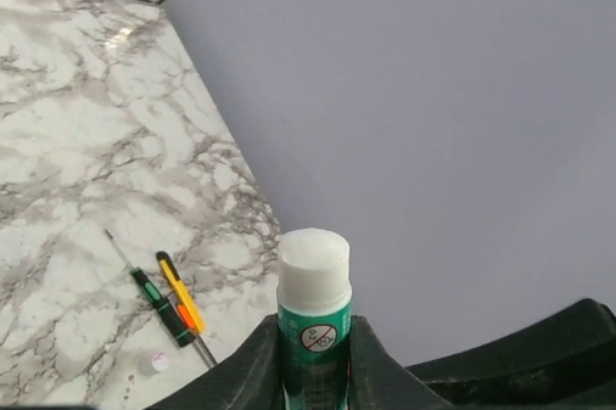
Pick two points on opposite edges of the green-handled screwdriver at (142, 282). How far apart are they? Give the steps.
Real span ≈ 14.8 cm
Edges: (103, 229), (188, 343)
Span in pixels = √((188 − 103)² + (343 − 229)²) = 142 px
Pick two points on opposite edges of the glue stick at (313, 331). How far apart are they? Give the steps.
Real span ≈ 1.8 cm
Edges: (280, 331), (348, 331)
Span in pixels = 348 − 280 = 68 px
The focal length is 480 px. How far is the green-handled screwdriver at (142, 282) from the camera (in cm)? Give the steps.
Depth = focal length × real span ÷ span in pixels = 480 × 14.8 ÷ 142 = 50.0 cm
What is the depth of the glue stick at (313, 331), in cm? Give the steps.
Depth = focal length × real span ÷ span in pixels = 480 × 1.8 ÷ 68 = 12.7 cm
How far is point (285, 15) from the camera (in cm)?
69.7
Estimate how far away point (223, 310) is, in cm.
59.6
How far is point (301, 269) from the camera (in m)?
0.115
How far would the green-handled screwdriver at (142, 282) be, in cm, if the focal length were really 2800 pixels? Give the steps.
Depth = focal length × real span ÷ span in pixels = 2800 × 14.8 ÷ 142 = 291.8 cm
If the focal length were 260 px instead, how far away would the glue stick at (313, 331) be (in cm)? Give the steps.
Depth = focal length × real span ÷ span in pixels = 260 × 1.8 ÷ 68 = 6.9 cm
